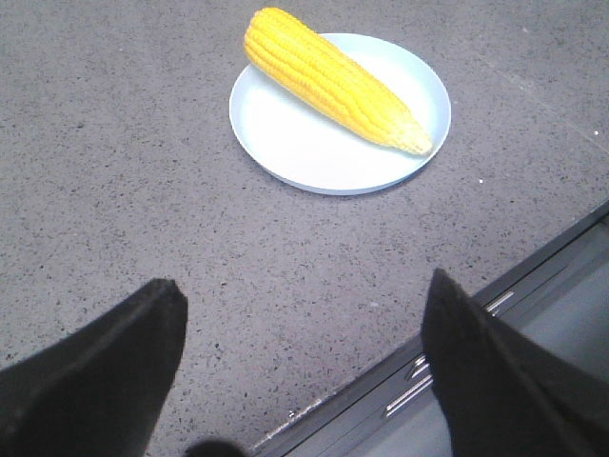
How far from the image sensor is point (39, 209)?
0.353 metres

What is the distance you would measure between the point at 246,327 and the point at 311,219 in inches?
3.66

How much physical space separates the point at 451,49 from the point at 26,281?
41.6cm

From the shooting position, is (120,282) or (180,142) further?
(180,142)

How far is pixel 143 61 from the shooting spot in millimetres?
452

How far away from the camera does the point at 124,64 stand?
1.475 ft

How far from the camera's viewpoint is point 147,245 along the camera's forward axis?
1.101 feet

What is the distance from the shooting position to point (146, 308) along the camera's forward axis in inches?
3.73

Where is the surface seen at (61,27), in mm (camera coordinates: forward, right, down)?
(484, -251, -185)

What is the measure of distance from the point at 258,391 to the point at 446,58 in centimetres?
34.7

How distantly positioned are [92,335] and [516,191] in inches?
13.53

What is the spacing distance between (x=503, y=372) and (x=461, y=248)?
0.864 ft

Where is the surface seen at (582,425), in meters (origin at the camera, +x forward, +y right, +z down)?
(0.064, 0.038, 0.030)

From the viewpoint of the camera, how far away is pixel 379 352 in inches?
11.45

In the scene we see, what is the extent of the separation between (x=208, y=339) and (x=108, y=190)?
0.149m

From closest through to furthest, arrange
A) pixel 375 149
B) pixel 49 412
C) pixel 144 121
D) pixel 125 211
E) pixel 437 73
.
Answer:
pixel 49 412 → pixel 125 211 → pixel 375 149 → pixel 144 121 → pixel 437 73

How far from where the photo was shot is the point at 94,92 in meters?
0.427

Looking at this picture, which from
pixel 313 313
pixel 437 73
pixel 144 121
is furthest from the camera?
pixel 437 73

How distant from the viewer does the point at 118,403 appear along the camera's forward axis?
0.085 m

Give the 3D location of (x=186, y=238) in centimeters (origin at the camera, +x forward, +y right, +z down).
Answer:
(33.8, -8.6, 2.3)

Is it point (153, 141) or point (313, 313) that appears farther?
point (153, 141)

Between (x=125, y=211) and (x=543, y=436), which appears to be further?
(x=125, y=211)

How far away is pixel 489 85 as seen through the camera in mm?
430
